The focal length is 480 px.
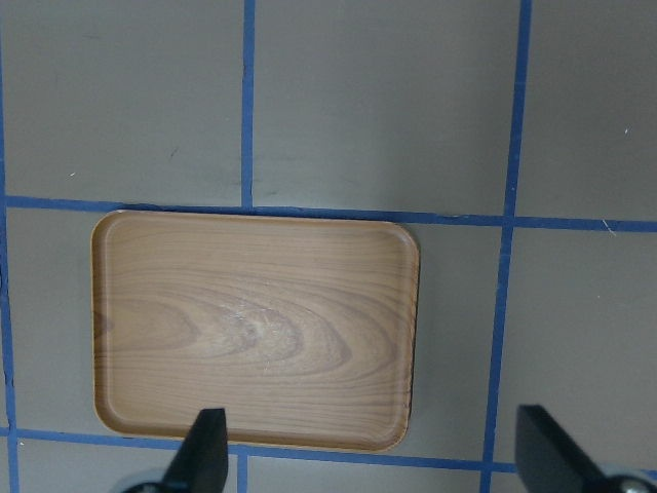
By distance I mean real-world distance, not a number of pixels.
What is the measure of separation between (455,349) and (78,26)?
469 millimetres

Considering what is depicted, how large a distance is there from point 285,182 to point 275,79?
94mm

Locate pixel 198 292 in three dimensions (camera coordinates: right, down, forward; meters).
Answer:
(-0.129, 0.043, 0.464)

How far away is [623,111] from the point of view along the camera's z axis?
42.5 centimetres

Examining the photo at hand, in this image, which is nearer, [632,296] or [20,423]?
[632,296]

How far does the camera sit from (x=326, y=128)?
0.442m

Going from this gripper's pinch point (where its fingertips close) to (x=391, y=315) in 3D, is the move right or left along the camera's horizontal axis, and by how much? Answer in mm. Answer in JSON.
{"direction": "right", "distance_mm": 45}

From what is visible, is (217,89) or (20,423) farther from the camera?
(20,423)

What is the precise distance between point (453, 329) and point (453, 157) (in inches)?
6.38

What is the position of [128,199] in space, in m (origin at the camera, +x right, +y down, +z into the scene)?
(-0.195, -0.047, 0.460)

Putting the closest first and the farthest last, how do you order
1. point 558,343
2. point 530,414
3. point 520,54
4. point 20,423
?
point 530,414 → point 520,54 → point 558,343 → point 20,423

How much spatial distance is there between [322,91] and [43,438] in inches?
17.80

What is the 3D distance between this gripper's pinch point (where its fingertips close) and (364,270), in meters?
0.295

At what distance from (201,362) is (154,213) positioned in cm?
15.3

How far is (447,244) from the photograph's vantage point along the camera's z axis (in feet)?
1.468

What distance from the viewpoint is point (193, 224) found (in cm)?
45.7

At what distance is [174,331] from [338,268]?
0.174 m

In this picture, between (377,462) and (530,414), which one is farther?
(377,462)

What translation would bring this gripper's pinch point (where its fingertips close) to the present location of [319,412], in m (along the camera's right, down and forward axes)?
(-0.024, 0.105, 0.311)

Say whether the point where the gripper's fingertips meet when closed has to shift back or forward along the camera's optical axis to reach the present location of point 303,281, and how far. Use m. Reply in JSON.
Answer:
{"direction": "forward", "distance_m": 0.297}

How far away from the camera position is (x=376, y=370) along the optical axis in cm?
46.2

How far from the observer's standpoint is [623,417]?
17.97 inches

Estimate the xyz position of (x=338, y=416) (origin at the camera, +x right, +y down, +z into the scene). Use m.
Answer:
(0.007, 0.166, 0.470)

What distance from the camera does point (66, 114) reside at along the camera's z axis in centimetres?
45.4

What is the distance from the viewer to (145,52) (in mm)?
443

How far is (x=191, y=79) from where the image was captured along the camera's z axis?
443 millimetres

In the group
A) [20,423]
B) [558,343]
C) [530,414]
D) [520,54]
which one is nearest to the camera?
[530,414]
